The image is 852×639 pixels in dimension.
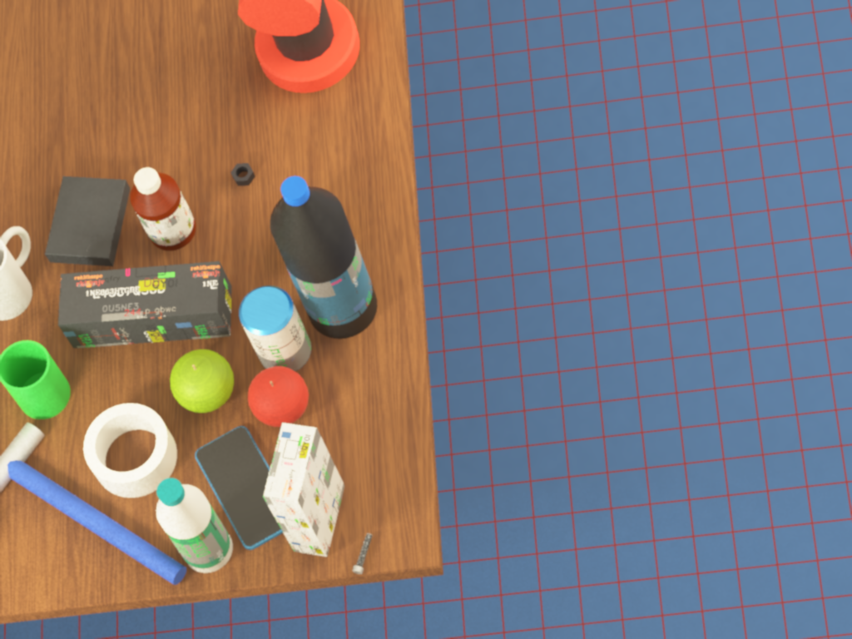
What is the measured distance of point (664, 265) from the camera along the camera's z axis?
381.1cm

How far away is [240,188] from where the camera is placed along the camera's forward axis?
3150 mm

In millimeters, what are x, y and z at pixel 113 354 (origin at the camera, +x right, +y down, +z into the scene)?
(-390, 43, 3074)

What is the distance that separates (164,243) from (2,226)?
0.229 m

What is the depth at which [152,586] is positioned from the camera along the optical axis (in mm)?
2931

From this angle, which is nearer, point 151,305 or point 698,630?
point 151,305

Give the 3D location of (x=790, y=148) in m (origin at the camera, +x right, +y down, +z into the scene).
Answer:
(0.573, -0.269, 3.866)

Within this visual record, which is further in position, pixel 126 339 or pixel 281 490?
pixel 126 339

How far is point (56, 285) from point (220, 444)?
12.80 inches

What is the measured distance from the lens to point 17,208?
3187 millimetres

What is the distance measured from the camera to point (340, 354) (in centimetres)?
302.7

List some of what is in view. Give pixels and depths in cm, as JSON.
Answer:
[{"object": "box", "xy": [145, 304], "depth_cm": 301.6}, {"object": "bolt", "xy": [363, 555], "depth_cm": 289.9}]

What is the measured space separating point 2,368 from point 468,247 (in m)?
1.069

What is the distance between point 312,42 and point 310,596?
92.5cm

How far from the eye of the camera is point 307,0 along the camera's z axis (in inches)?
118.71

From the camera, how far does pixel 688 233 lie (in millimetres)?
3829

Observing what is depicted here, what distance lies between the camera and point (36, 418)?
3.051 metres

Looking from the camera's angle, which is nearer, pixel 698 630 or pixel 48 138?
pixel 48 138
